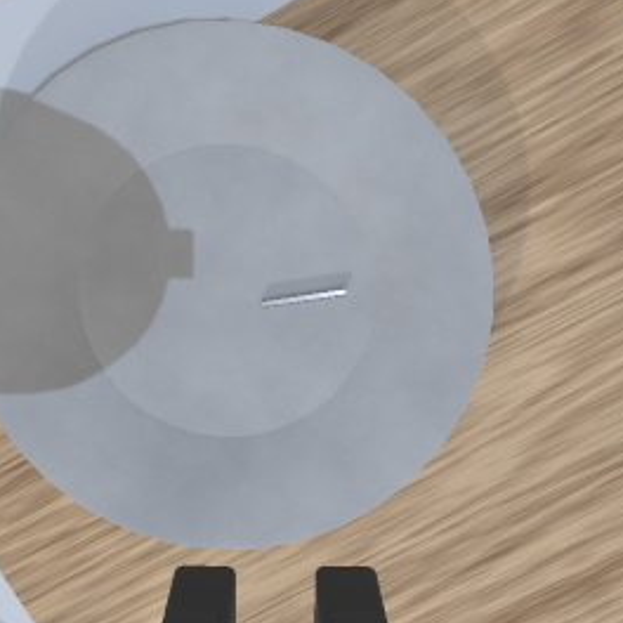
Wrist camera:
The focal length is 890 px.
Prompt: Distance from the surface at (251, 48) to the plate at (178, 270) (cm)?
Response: 9.9 centimeters

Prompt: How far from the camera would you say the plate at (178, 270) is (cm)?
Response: 38.6 centimeters

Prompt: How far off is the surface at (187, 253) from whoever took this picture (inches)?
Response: 15.2 inches

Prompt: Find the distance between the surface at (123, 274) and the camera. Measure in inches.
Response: 15.2 inches

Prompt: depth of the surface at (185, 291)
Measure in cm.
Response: 38.8 centimeters

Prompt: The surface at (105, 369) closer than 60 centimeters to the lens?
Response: Yes

